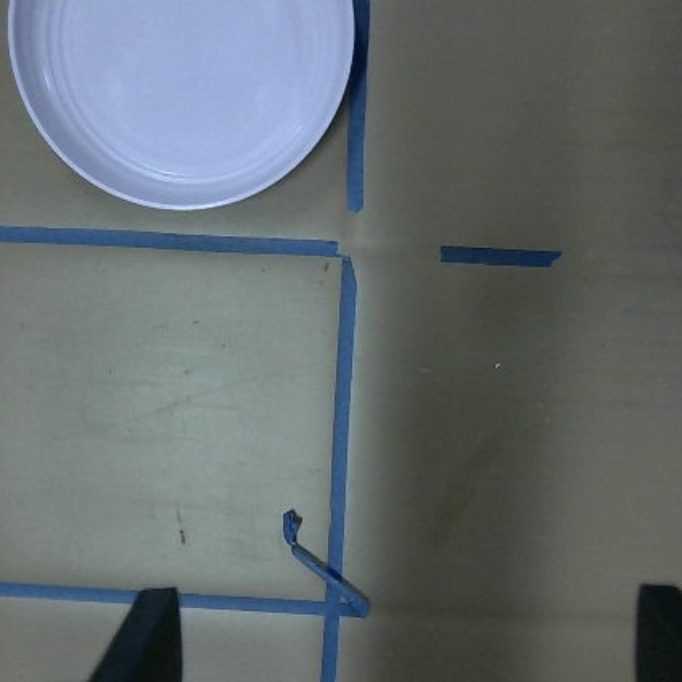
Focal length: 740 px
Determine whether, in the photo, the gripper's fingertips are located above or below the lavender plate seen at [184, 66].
below
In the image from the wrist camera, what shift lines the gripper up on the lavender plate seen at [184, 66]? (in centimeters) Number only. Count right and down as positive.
(-11.6, -18.3)
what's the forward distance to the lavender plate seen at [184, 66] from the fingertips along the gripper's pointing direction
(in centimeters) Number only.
30.9
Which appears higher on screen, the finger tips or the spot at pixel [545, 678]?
the finger tips
